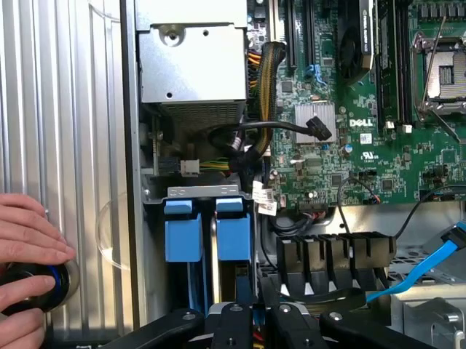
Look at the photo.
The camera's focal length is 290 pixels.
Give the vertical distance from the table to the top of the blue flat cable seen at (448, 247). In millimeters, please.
About 138 mm.
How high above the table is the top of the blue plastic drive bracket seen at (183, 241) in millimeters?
About 161 mm.
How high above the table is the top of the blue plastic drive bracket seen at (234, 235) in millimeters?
About 159 mm.
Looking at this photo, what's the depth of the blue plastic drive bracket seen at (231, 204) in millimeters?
About 179 mm.
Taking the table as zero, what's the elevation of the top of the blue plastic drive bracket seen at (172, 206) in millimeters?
About 165 mm.
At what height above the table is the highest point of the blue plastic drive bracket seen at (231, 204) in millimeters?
About 164 mm.
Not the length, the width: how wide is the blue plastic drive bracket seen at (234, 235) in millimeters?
About 22 mm.
